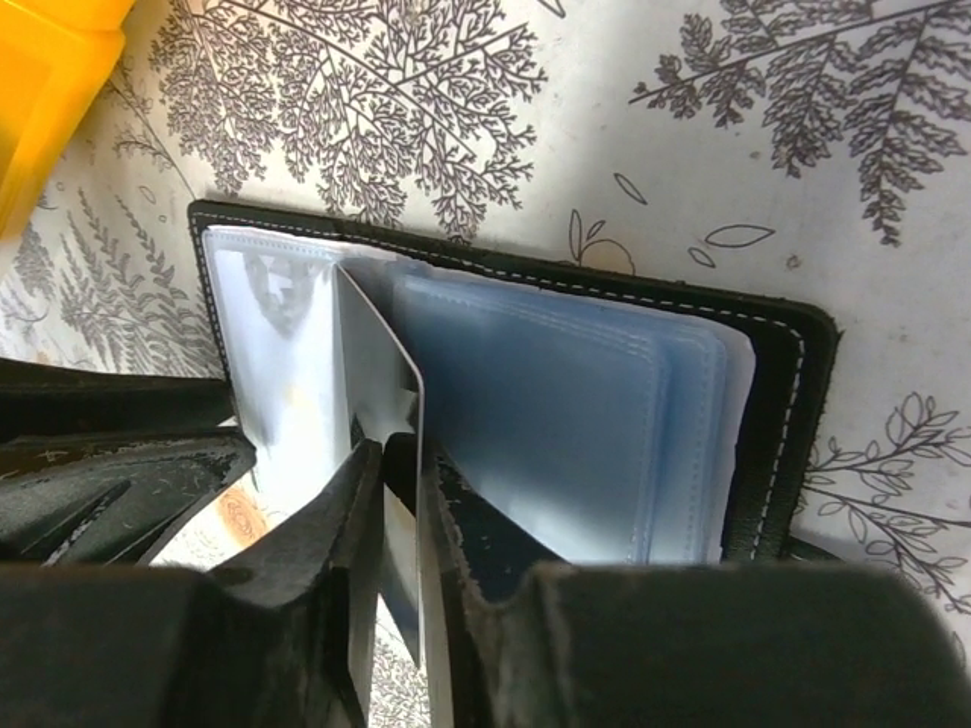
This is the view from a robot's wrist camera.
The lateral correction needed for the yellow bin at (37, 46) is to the left.
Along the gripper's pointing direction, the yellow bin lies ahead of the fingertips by 2 inches.
